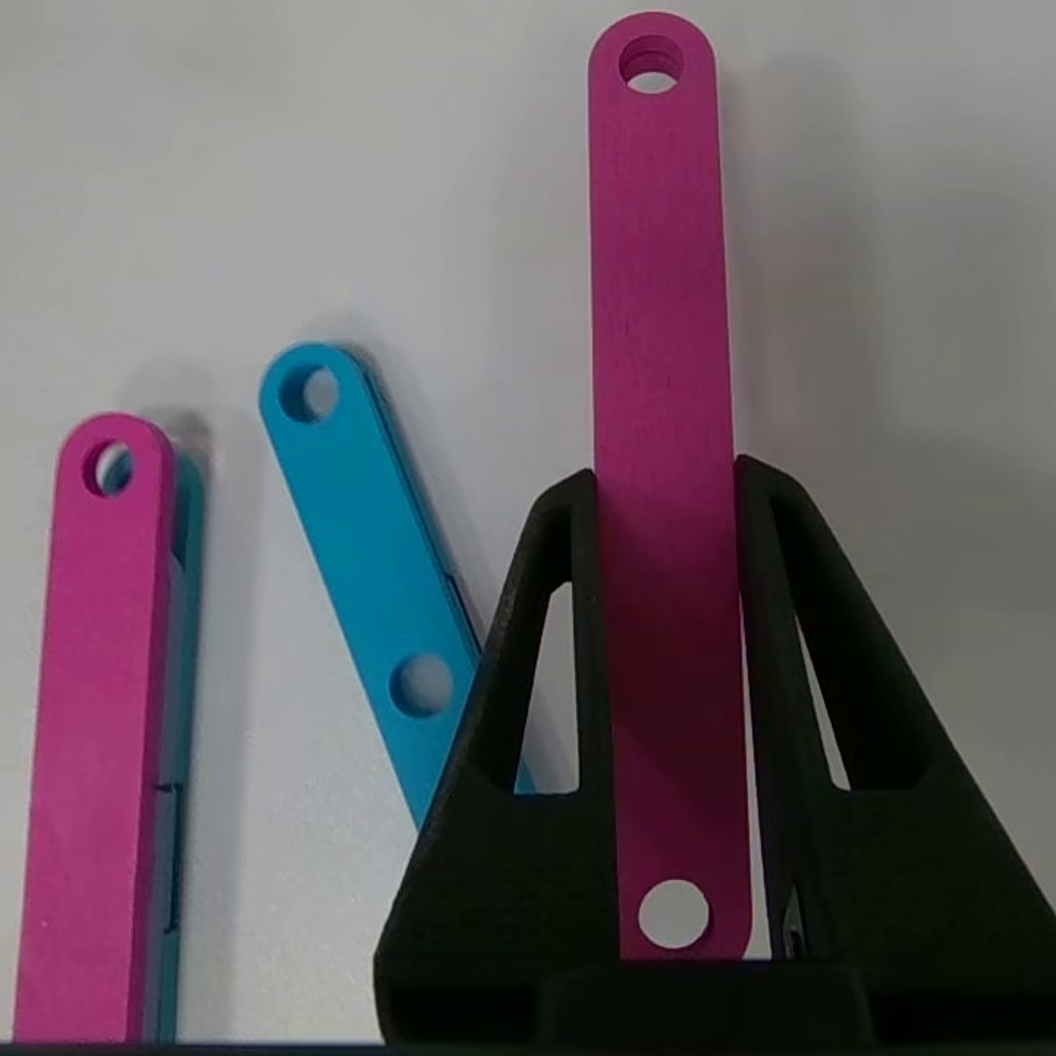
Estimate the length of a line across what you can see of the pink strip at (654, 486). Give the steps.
Real span ~ 1.8 cm
Edge pixels: (596, 489), (734, 483)
Span in the image = sqrt((734 - 596)**2 + (489 - 483)**2) = 138 px
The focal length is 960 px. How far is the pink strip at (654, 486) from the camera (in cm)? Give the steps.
Distance = focal length * real span / span in the image = 960 * 1.8 / 138 = 12.5 cm
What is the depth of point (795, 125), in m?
0.154
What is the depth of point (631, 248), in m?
0.130
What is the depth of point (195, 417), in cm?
16.5
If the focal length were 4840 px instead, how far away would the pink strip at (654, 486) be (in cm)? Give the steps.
Distance = focal length * real span / span in the image = 4840 * 1.8 / 138 = 63.1 cm
